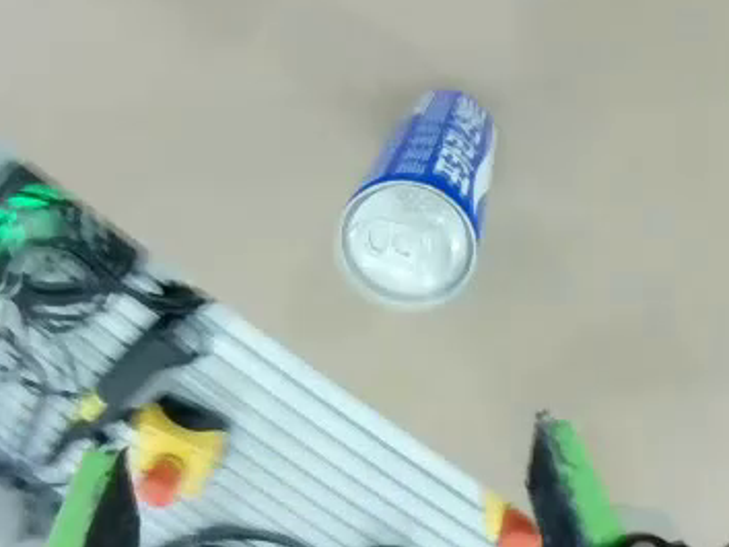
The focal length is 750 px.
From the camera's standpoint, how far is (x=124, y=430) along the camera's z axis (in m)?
0.708

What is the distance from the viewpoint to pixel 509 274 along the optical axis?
415 mm

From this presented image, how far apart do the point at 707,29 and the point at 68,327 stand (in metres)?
0.589

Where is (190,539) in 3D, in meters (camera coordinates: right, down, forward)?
(-0.201, 0.312, 0.810)

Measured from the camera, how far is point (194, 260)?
456mm

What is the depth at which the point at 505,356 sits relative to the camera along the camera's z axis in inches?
17.37

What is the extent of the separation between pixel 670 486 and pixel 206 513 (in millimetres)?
517

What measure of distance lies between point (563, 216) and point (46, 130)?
318 millimetres

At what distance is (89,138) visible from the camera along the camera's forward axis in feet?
1.411

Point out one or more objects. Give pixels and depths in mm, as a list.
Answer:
- blue can (419, 204): 263 mm

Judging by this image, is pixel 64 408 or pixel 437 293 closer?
pixel 437 293

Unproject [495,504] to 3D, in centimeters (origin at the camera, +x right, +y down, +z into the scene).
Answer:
(11.5, 20.3, 61.9)

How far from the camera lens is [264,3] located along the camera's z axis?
0.367m

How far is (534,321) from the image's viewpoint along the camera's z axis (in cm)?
42.6

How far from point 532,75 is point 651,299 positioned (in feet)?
0.481

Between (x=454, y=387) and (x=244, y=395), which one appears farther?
(x=244, y=395)

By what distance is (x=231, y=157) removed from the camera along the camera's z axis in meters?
0.416

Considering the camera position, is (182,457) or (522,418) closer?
(522,418)
